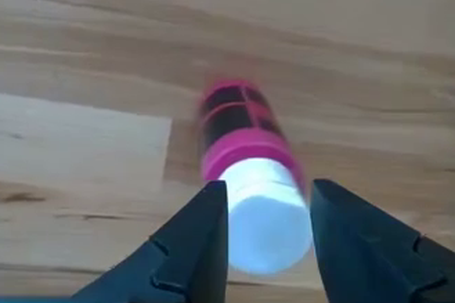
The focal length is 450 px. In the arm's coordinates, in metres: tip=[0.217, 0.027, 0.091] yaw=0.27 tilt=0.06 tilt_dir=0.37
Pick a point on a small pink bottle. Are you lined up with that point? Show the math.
Small pink bottle: pixel (248, 159)
Going straight down, the gripper lands at: (265, 151)
Offset right in the image: about -0.005 m
Offset up in the image: about -0.004 m
Image right, in the arm's axes = (cos(yaw), sin(yaw)) = (cos(0.27), sin(0.27)) = (0.964, 0.267)
Image up, in the arm's axes = (-sin(yaw), cos(yaw)) = (-0.267, 0.964)
Move = offset right * image right + offset up * image up = -0.005 * (0.964, 0.267) + (-0.004) * (-0.267, 0.964) = (-0.004, -0.005) m
New position = tip + move = (0.217, 0.027) + (-0.004, -0.005) = (0.213, 0.022) m
Length of the move = sqrt((-0.004)^2 + (-0.005)^2) = 0.006 m
Lined up (within 0.02 m)? 0.006 < 0.02, so yes
